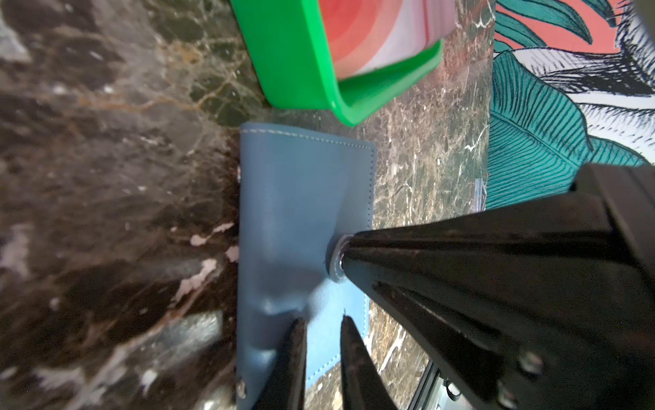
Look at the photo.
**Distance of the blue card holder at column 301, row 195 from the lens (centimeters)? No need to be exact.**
9

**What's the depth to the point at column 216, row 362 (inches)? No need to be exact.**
3

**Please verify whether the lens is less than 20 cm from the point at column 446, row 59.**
no

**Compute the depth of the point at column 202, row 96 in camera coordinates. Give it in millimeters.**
73

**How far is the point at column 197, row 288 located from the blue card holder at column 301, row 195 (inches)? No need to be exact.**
2

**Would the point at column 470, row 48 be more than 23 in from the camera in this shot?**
no

